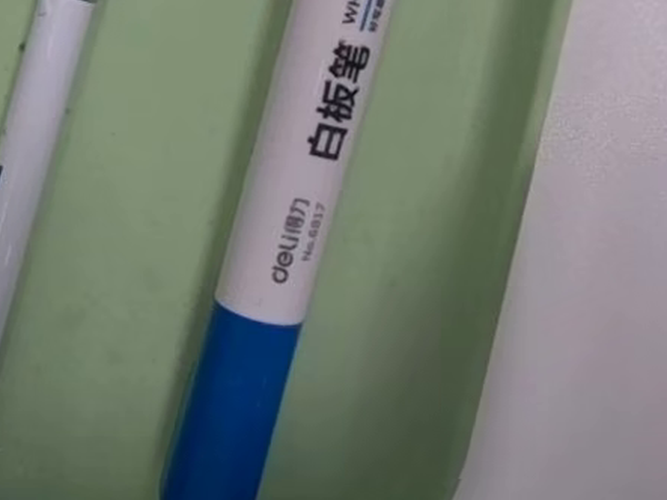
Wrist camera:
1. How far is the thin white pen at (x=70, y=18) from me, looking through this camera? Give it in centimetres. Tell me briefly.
Approximately 15.0 cm.
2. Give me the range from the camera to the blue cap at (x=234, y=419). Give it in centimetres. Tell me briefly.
16.1 cm from the camera.
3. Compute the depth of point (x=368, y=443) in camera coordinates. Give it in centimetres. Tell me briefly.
The camera is 17.9 cm from point (x=368, y=443).
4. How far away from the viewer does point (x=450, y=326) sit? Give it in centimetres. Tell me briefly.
About 17.3 cm from the camera.
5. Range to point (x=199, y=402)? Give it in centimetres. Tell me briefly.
Roughly 16.1 cm.
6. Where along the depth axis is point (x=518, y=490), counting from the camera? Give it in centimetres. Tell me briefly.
The depth is 18.5 cm.
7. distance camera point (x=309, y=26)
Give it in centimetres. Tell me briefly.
Roughly 14.7 cm.
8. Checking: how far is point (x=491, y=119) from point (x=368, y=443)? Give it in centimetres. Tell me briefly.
Approximately 6.2 cm.
